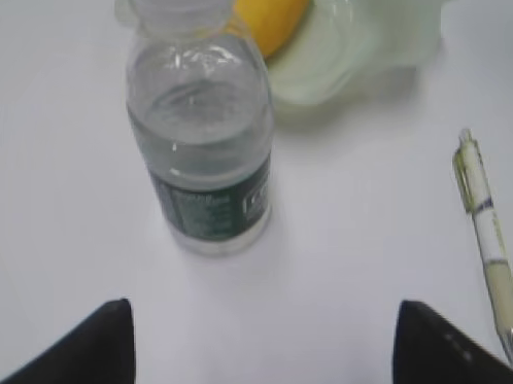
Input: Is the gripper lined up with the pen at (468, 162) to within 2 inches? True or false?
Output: False
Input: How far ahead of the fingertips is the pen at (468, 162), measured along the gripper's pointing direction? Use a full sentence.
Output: The forward offset of the pen at (468, 162) from the gripper's fingertips along the gripper's axis is 7.5 inches.
